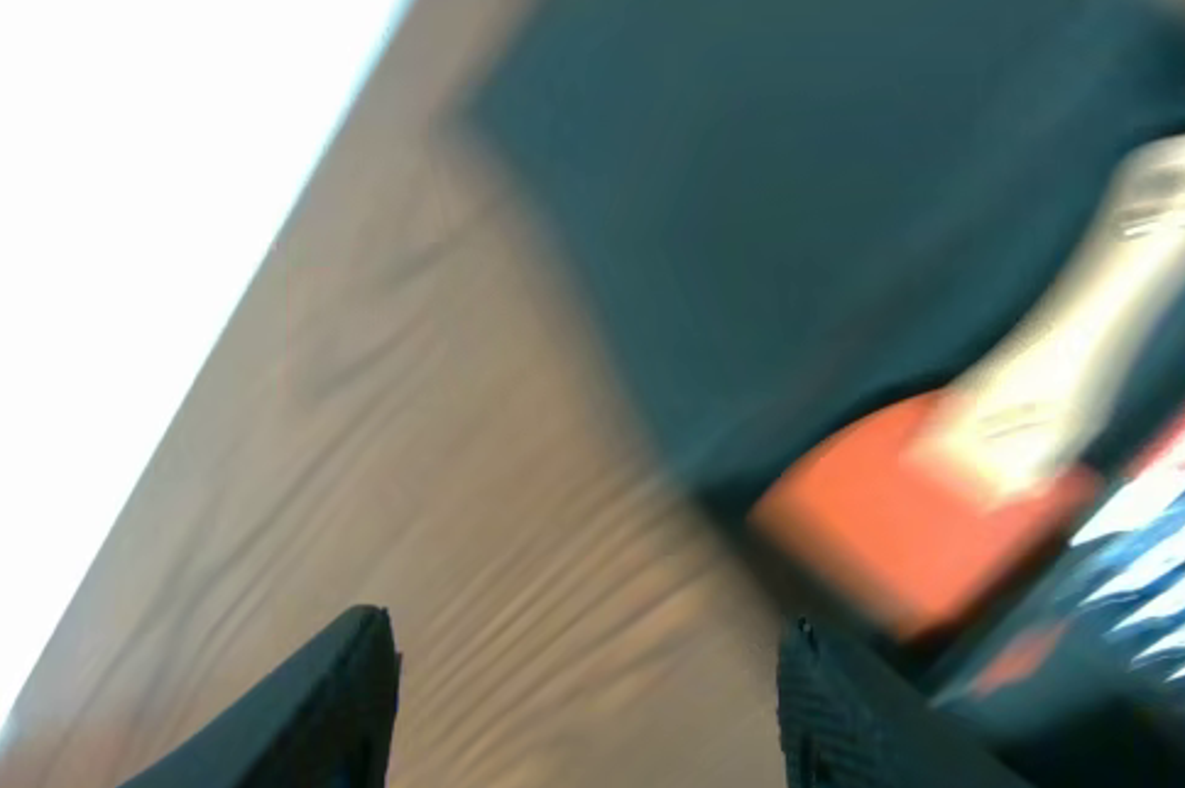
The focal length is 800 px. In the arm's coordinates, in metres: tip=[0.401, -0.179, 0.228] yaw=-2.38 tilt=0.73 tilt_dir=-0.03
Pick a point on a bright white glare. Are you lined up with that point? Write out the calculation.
Bright white glare: at (82, 86)
Spot straight below the gripper: (928, 486)
Offset right in the picture ~ -0.359 m
Offset up in the picture ~ 0.179 m
Picture right, in the arm's axes = (cos(yaw), sin(yaw)) = (cos(-2.38), sin(-2.38)) = (-0.724, -0.690)
Picture up, in the arm's axes = (-sin(yaw), cos(yaw)) = (0.690, -0.724)
Move = offset right * picture right + offset up * picture up = -0.359 * (-0.724, -0.690) + 0.179 * (0.690, -0.724) = (0.383, 0.118) m
Target = tip + move = (0.401, -0.179) + (0.383, 0.118) = (0.784, -0.061) m
Distance to move = sqrt(0.383**2 + 0.118**2) = 0.401 m
Lined up (within 0.02 m)? 0.401 >= 0.02, so no
